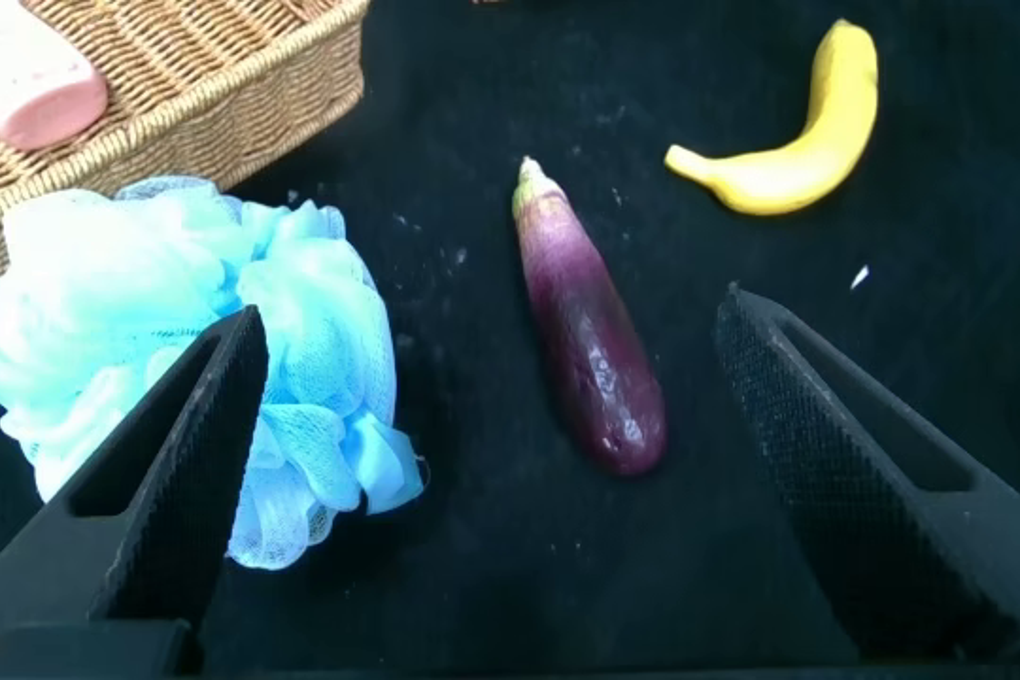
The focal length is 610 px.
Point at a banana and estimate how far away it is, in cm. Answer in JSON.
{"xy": [765, 182], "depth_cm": 33.2}
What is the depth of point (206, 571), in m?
0.09
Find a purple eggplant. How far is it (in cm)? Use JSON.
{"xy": [611, 395], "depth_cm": 25.8}
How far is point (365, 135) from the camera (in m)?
0.33
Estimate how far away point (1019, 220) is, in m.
0.38
